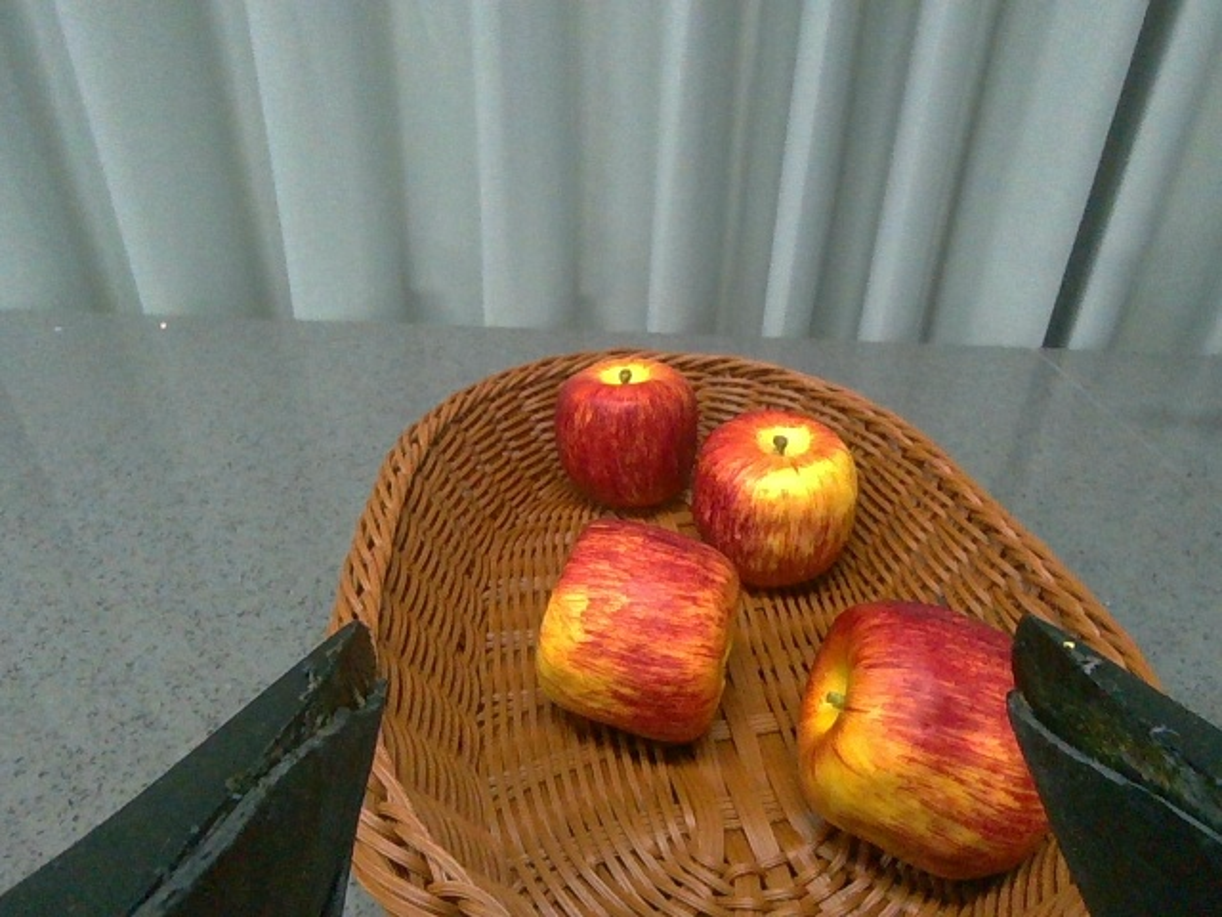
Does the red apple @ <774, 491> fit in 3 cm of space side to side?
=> No
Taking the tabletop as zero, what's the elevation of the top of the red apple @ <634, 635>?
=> 8.4 cm
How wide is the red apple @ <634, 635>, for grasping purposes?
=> 5.7 cm
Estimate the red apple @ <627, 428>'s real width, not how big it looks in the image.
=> 6.5 cm
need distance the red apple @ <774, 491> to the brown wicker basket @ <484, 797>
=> 15.2 cm
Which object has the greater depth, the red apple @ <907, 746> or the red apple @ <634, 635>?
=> The red apple @ <634, 635>
